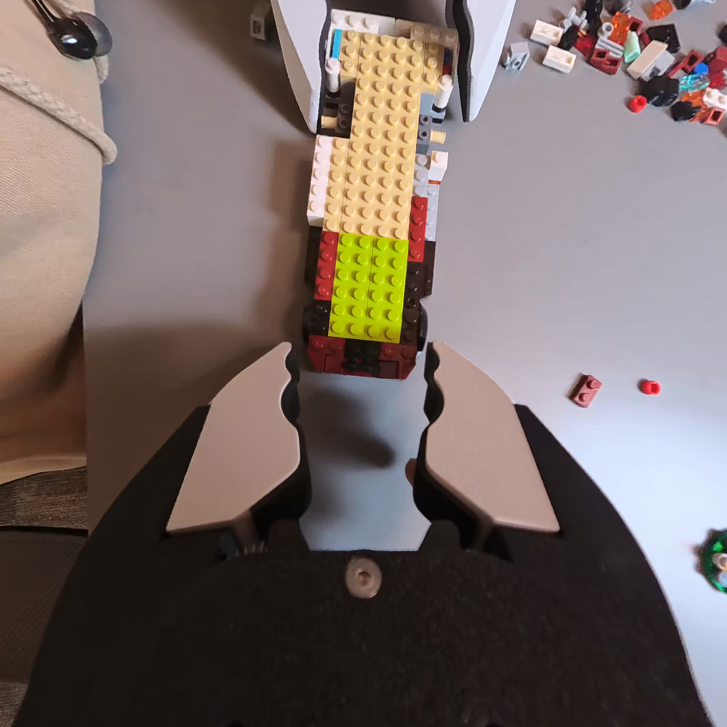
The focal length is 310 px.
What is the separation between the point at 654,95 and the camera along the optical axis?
17.2 centimetres

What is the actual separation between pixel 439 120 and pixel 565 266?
106 millimetres

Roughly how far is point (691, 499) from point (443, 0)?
30.8 cm

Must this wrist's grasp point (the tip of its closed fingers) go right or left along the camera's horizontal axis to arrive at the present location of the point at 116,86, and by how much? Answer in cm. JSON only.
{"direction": "left", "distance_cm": 13.1}

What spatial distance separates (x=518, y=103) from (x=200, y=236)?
19.1cm

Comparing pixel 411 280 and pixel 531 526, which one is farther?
pixel 411 280

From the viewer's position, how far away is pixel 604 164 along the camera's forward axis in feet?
0.57

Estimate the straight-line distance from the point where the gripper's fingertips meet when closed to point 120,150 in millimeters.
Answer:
164

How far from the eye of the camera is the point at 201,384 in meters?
0.15

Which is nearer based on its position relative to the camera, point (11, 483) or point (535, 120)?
point (535, 120)

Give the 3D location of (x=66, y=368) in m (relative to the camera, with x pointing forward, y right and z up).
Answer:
(0.156, -0.152, -0.002)

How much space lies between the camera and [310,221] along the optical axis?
147 mm

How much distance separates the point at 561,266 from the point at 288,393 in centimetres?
16.2

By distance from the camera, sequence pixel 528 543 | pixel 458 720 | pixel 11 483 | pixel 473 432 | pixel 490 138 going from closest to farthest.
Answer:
1. pixel 458 720
2. pixel 528 543
3. pixel 473 432
4. pixel 490 138
5. pixel 11 483

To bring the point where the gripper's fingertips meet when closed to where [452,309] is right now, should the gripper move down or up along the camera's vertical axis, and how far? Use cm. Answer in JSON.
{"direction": "up", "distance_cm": 2.1}

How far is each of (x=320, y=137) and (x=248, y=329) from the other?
0.326ft

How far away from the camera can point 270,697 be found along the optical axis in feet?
0.13

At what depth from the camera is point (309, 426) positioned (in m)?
0.15

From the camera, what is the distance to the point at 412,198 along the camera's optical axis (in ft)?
0.48

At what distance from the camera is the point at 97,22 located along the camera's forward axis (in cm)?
12.5

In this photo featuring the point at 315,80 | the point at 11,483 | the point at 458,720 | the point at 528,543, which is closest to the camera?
the point at 458,720

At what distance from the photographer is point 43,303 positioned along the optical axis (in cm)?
13.5

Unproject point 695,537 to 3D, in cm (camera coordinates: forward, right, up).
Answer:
(16.0, 17.4, -9.1)

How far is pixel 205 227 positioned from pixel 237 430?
12.7cm

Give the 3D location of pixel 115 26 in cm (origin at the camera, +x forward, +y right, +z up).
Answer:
(16.4, -13.3, 18.1)

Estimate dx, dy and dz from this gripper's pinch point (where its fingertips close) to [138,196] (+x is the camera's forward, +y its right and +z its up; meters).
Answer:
(0.014, -0.116, 0.078)

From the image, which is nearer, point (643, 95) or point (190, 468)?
point (190, 468)
